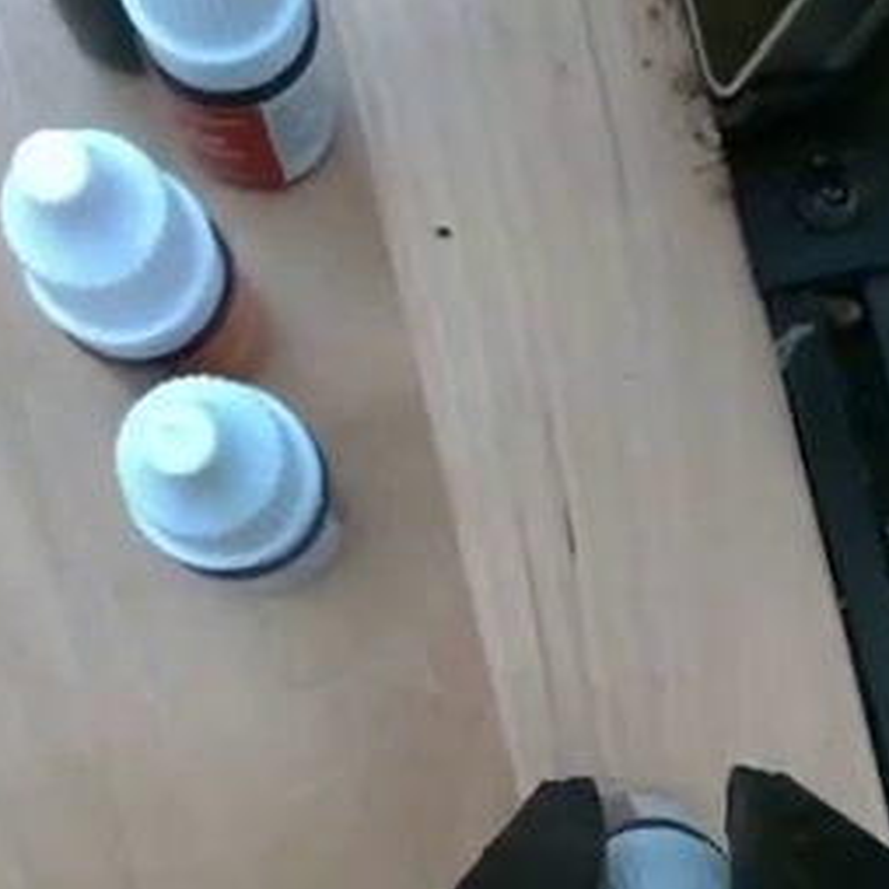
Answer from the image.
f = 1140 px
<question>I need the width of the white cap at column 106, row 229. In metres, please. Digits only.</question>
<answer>0.023</answer>
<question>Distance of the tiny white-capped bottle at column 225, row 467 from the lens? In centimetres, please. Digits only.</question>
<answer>9.3</answer>
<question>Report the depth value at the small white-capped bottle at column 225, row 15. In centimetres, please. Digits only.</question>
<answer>10.2</answer>
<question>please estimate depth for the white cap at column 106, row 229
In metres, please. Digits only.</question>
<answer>0.094</answer>
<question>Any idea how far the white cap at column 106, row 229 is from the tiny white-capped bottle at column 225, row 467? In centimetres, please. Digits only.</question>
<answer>2.2</answer>
